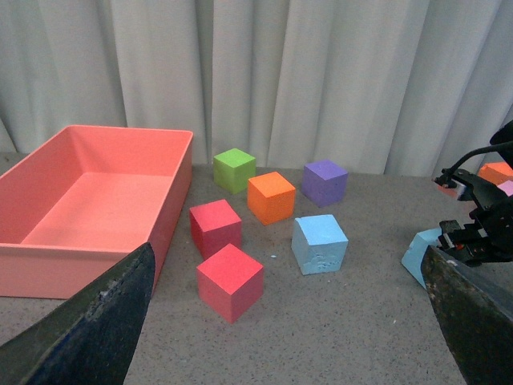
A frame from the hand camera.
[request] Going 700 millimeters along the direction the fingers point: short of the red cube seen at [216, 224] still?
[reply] nope
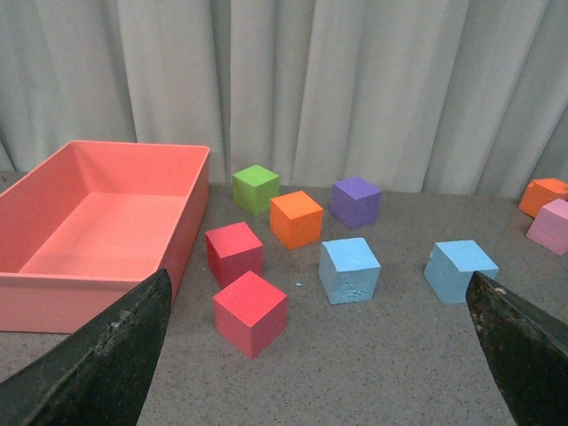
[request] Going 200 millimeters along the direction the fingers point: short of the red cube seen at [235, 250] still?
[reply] yep
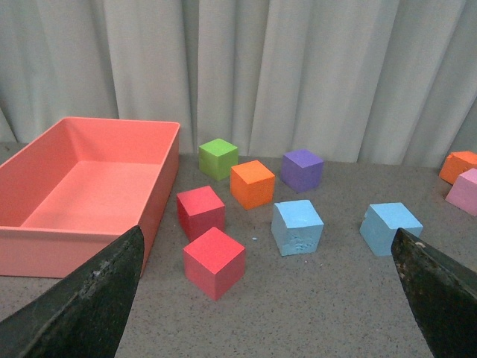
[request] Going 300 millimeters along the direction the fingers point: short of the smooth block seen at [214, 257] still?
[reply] nope
